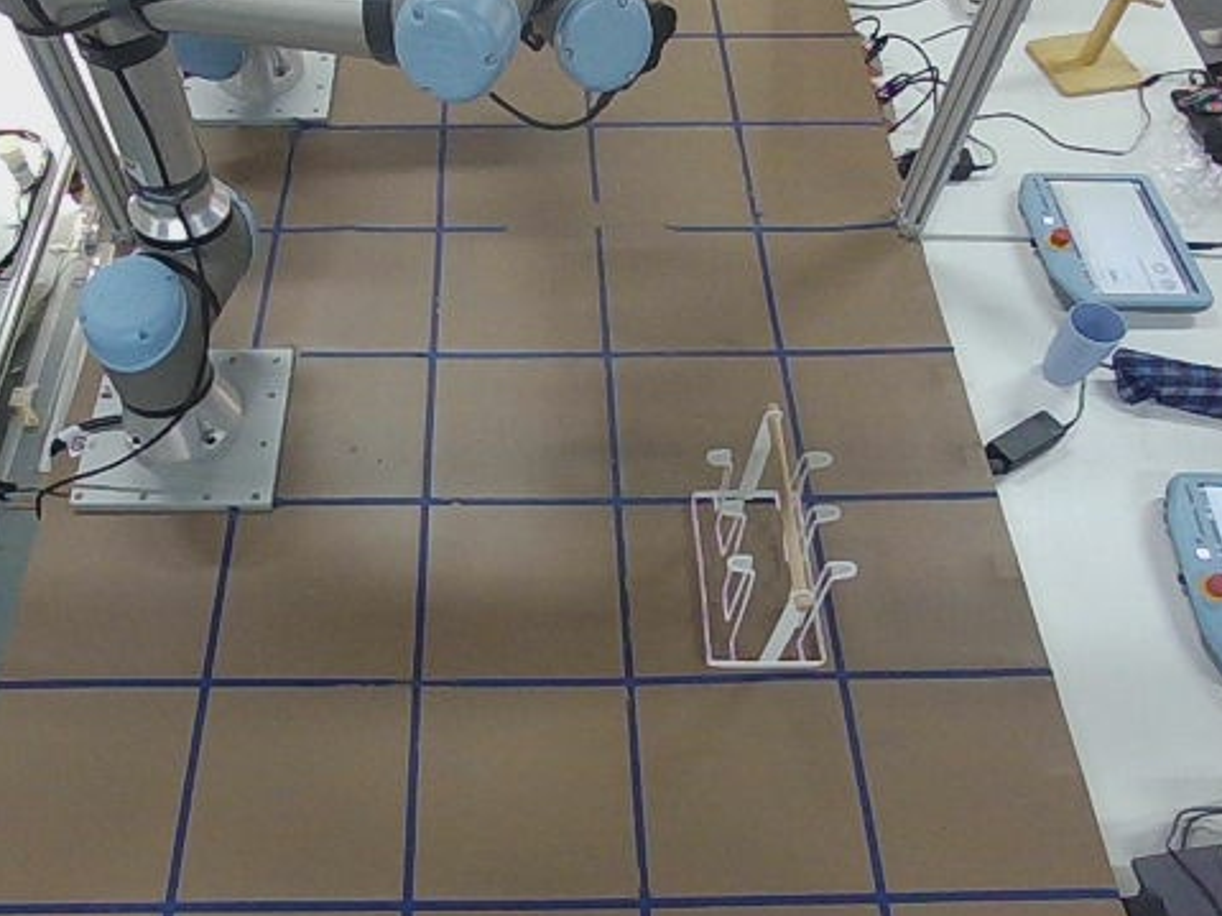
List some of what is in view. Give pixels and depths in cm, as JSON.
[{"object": "white wire cup rack", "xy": [761, 590], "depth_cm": 111.4}, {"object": "blue plaid folded umbrella", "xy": [1141, 376], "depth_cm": 132.9}, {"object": "aluminium frame post", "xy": [1001, 19], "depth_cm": 112.2}, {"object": "blue cup on desk", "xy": [1093, 330], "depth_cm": 131.1}, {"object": "wooden stand", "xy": [1088, 62], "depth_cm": 170.7}, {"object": "black power adapter", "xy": [1011, 447], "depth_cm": 128.5}]
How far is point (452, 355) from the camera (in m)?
1.302
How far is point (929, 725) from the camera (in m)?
1.032
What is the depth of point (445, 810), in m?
0.995
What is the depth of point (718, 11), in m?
1.717
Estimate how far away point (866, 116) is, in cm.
155.8
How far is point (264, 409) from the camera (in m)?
1.242
